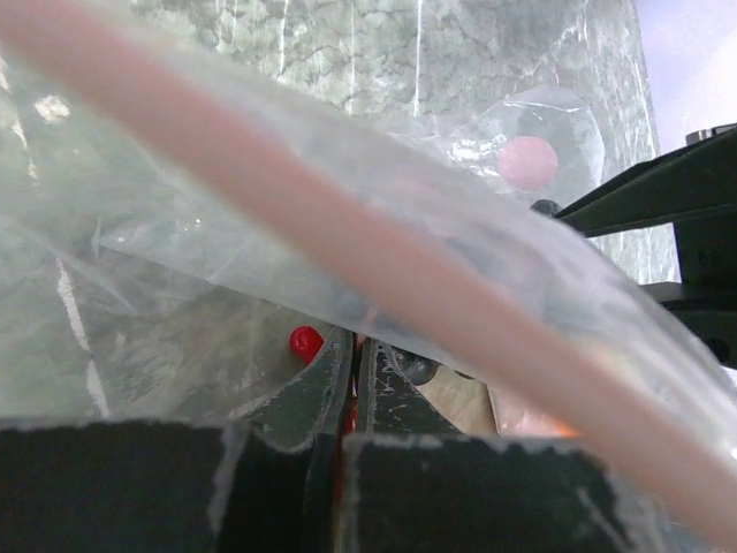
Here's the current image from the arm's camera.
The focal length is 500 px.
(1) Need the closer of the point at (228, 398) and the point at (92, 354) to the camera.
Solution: The point at (92, 354), by the look of it.
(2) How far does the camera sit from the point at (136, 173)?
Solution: I'd say 140 millimeters.
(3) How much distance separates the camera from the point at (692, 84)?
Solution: 523 millimeters, roughly.
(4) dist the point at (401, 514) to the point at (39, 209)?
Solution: Close to 127 millimeters.
